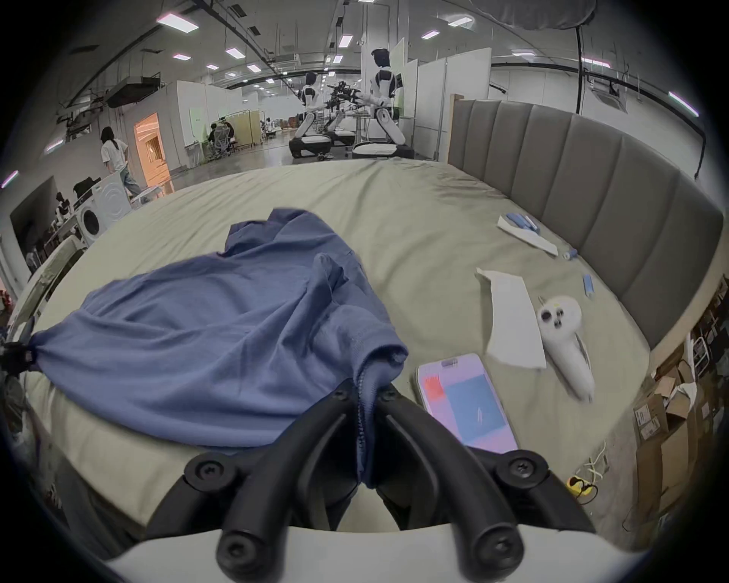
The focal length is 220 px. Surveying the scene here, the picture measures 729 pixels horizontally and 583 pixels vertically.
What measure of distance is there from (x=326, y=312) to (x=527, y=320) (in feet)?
0.772

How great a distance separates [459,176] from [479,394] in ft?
2.635

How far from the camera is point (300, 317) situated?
176mm

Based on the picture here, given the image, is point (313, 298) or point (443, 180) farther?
point (443, 180)

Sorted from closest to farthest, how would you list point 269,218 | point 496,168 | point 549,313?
point 549,313, point 269,218, point 496,168

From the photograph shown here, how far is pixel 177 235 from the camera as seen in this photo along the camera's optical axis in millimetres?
382

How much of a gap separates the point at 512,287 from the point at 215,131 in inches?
306.69

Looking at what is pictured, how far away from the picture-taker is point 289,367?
15.4 cm

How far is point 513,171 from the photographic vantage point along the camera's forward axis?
526mm

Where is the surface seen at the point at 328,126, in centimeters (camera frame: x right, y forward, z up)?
(-80.6, 391.8, 373.3)

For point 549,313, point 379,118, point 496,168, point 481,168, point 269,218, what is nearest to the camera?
point 549,313

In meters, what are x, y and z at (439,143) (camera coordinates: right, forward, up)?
(1.151, 2.662, 2.263)

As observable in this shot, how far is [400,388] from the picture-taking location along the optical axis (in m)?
0.174

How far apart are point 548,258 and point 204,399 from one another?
56.0cm

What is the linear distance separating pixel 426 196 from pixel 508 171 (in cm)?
36.3

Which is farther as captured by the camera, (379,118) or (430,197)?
(379,118)

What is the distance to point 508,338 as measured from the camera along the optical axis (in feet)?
0.653

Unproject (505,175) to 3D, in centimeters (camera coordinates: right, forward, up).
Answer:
(48.1, 56.6, 39.7)

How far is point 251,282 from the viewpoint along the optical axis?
0.772 feet

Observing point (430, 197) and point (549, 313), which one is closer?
point (549, 313)

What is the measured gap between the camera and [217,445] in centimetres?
11.1

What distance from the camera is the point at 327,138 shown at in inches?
124.02

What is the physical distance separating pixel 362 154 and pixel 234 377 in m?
2.548
